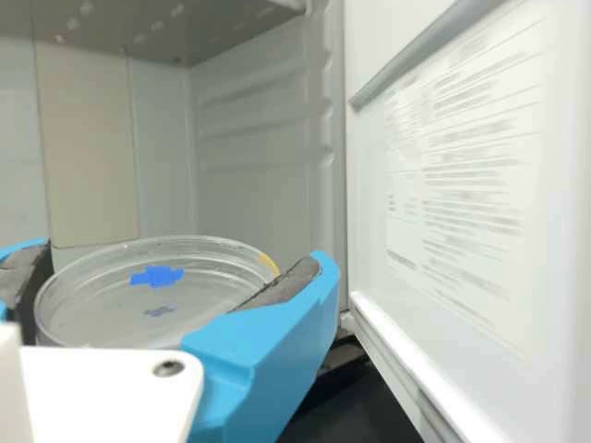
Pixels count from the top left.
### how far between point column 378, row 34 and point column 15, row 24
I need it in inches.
Best guess: 14.3 in.

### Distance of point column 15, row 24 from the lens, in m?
I'd say 0.404 m.

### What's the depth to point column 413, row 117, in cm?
Roughly 24.0 cm.

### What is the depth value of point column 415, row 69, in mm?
Maybe 239 mm.

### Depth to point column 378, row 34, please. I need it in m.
Somewhere near 0.292 m.

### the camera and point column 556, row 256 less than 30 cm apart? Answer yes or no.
Yes.

